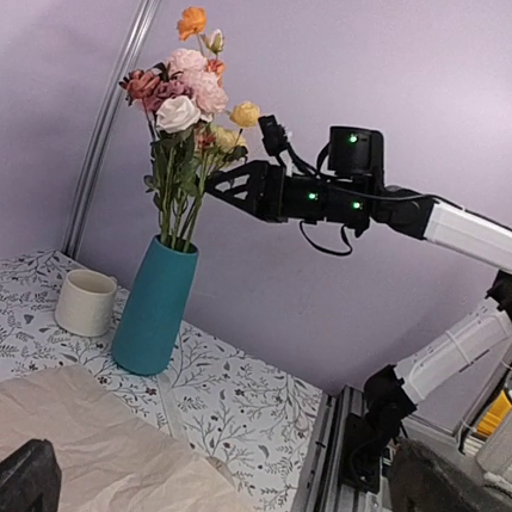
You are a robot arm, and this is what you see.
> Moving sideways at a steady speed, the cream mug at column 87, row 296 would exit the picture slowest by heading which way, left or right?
right
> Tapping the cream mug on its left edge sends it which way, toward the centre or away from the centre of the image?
toward the centre
